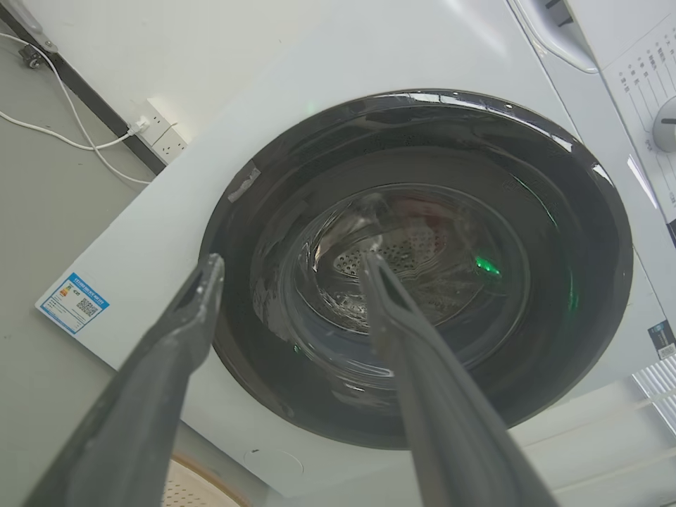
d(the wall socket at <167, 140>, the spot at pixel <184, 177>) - 73.6 cm
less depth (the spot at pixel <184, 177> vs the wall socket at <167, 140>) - The spot at pixel <184, 177>
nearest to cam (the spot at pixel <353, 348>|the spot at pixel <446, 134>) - The spot at pixel <446, 134>
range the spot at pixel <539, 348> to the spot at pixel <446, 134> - 30.2 cm
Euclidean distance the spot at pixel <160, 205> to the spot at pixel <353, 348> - 34.9 cm
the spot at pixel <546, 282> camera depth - 42.8 cm
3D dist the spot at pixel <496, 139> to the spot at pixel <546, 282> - 19.2 cm
